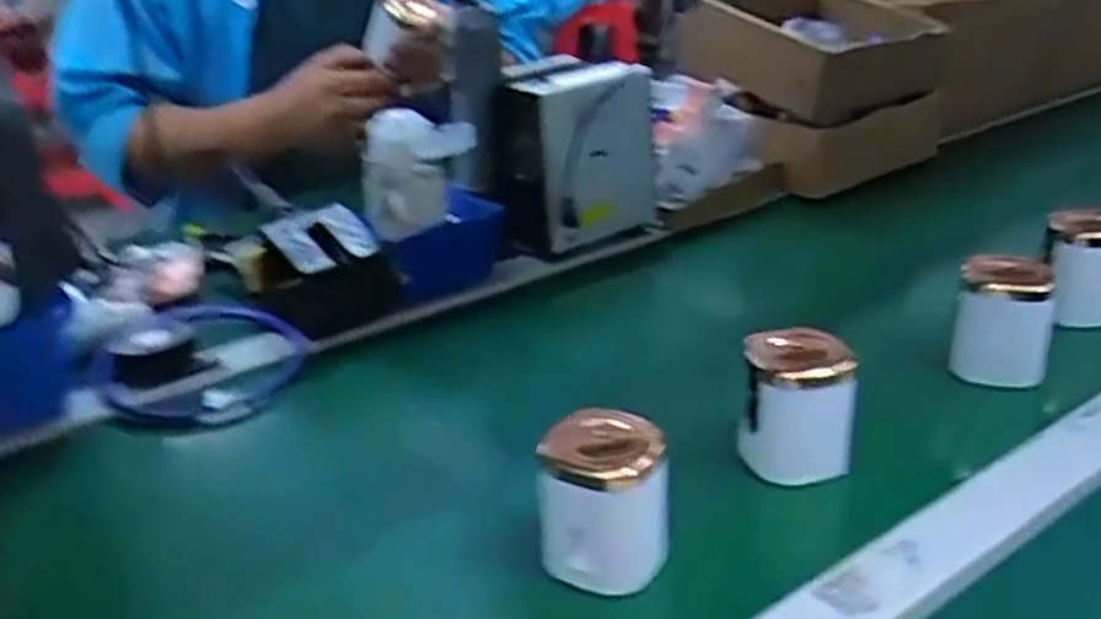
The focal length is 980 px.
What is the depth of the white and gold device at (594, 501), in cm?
48.3
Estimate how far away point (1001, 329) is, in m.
0.610
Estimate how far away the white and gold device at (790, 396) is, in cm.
55.6
